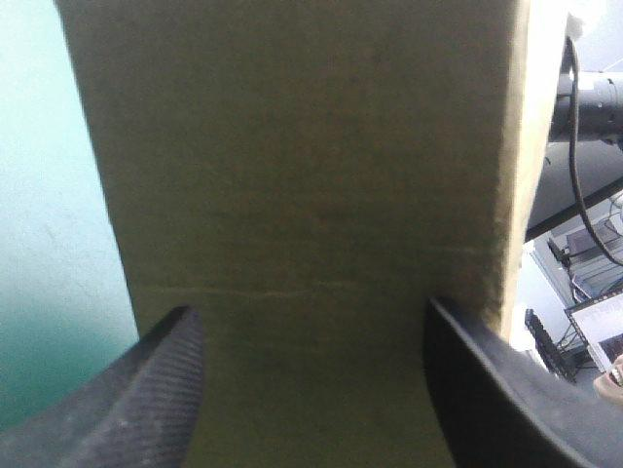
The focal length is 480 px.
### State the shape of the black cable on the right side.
Long, thin and curved

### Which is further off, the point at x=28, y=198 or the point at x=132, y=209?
point at x=28, y=198

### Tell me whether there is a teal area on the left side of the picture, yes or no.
Yes, there is a teal area on the left side.

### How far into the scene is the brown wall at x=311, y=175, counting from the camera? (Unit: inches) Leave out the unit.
4.5

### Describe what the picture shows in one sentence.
A blurry brown surface fills most of the close-up view, with dark gripper fingers at the bottom, a pale teal area on the left and black equipment with a cable on the right.

